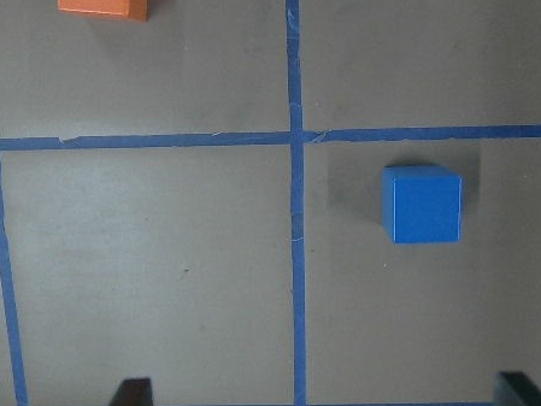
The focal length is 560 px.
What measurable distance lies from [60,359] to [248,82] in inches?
11.40

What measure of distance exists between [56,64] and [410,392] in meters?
0.402

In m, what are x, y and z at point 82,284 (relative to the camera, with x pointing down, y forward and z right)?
(0.069, 0.477, -0.159)

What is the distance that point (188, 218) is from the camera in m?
0.461

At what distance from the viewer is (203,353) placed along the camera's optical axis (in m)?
0.488

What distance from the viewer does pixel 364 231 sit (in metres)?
0.458

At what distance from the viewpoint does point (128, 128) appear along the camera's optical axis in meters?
0.446

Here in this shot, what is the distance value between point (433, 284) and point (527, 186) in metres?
0.111

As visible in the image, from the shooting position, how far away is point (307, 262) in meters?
0.466

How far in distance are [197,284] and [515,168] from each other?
27.7 centimetres

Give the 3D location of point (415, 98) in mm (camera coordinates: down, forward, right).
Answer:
(-82, 432, 114)

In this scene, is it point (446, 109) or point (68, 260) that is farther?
point (68, 260)

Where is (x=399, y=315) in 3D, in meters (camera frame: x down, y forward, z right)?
(0.095, 0.473, 0.109)

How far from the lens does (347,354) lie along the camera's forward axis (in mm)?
483

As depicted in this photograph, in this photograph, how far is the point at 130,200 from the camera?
0.460 metres

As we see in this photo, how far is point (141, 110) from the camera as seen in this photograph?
44.3cm

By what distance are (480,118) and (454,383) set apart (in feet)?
0.751

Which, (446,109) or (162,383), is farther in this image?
(162,383)

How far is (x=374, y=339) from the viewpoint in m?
0.479

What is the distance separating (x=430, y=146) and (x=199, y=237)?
0.664 feet
